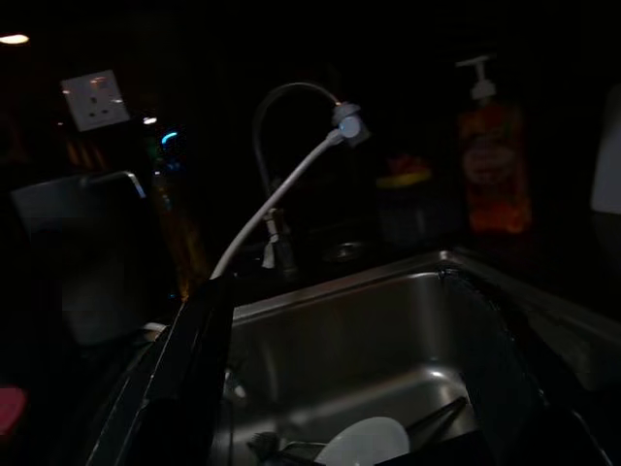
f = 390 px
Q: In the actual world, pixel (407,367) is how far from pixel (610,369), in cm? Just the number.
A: 34.6
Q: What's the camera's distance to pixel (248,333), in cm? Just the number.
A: 61.5
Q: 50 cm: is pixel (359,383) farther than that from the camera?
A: Yes
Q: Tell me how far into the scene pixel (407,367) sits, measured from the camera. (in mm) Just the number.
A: 660
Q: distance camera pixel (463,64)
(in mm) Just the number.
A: 594
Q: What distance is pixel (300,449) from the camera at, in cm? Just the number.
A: 59.1
